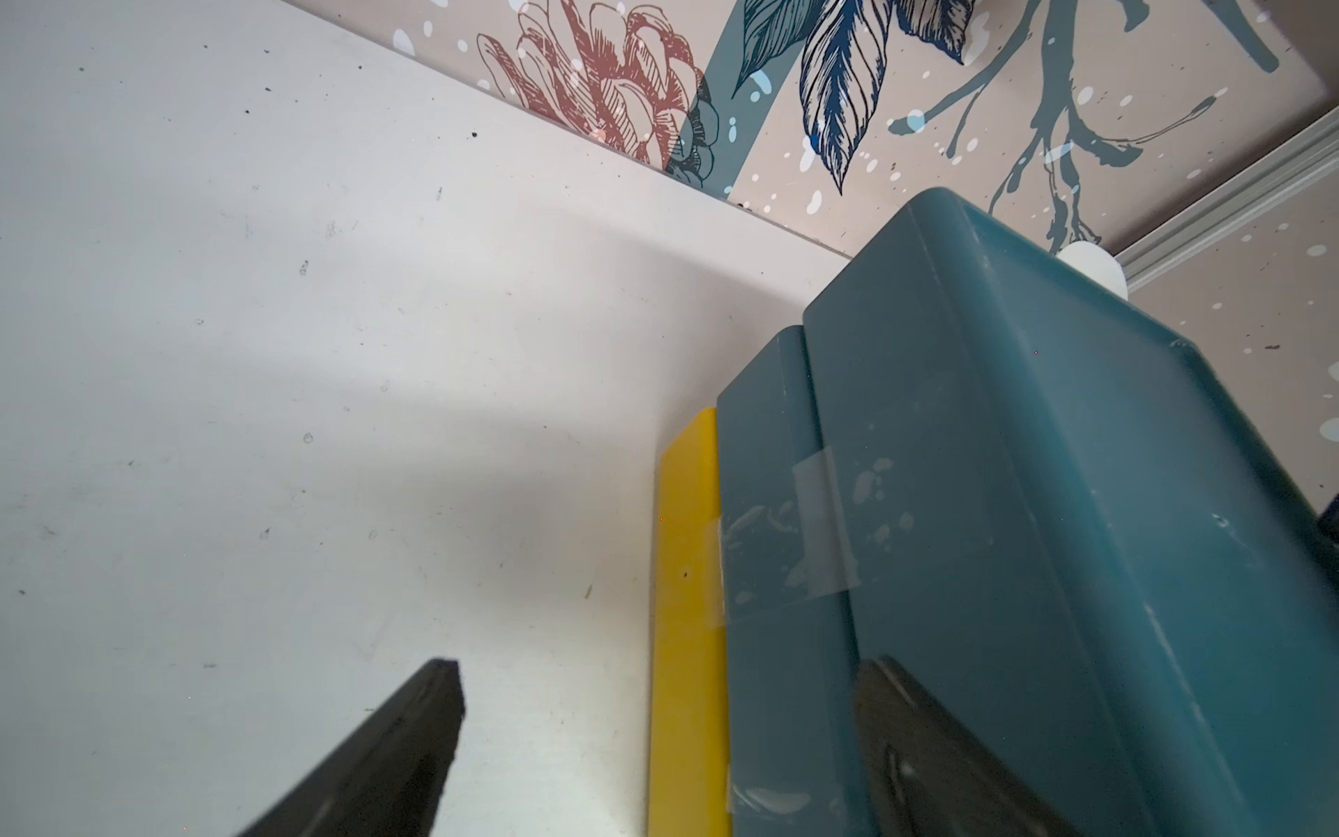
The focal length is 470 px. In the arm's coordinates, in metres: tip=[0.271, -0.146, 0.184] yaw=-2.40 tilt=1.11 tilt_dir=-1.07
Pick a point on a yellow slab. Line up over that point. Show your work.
Yellow slab: pixel (690, 704)
Spot straight below the gripper: (499, 714)
Gap right in the picture ≈ 0.076 m
Gap up in the picture ≈ 0.003 m
Picture right, in the arm's axes = (cos(yaw), sin(yaw)) = (cos(-2.40), sin(-2.40)) = (-0.737, -0.675)
Picture up, in the arm's axes = (-sin(yaw), cos(yaw)) = (0.675, -0.737)
Move = gap right × picture right + gap up × picture up = 0.076 × (-0.737, -0.675) + 0.003 × (0.675, -0.737) = (-0.054, -0.054) m
Target = tip + move = (0.271, -0.146) + (-0.054, -0.054) = (0.217, -0.200) m
Length of the move = √((-0.054)² + (-0.054)²) = 0.076 m
Lined up before the move (within 0.02 m)? 0.076 ≥ 0.02, so no
